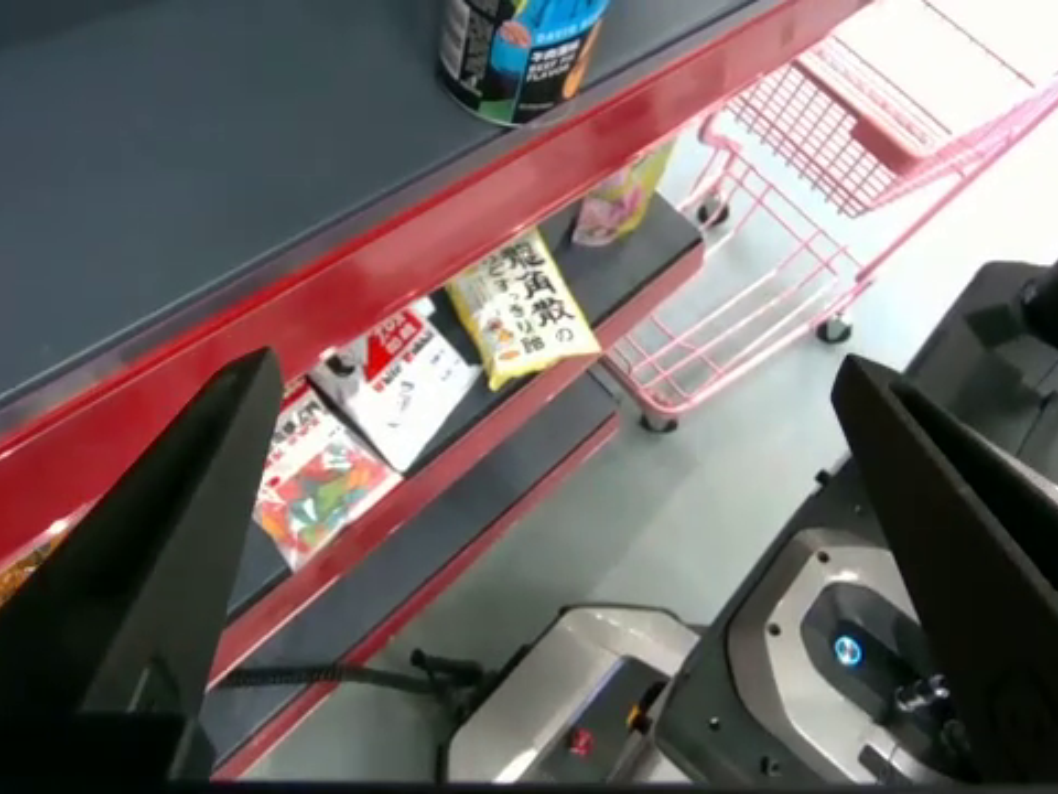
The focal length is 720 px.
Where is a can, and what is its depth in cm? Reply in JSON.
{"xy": [516, 43], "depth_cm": 28.4}
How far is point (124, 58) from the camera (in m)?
0.282
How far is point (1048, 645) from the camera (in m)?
0.079
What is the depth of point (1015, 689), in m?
0.085
